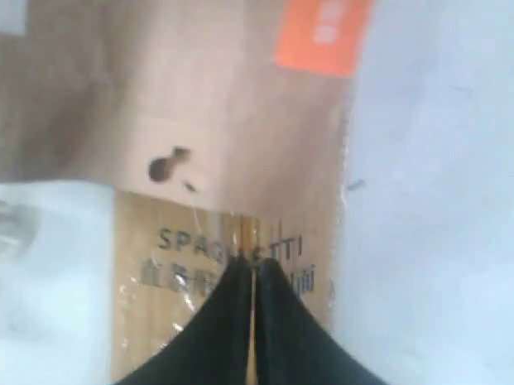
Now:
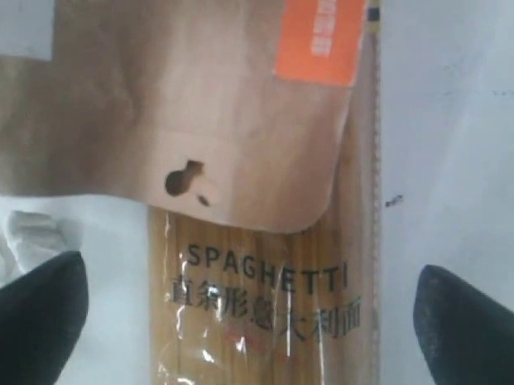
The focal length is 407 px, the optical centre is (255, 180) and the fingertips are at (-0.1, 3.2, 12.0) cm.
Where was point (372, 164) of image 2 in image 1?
[340, 150]
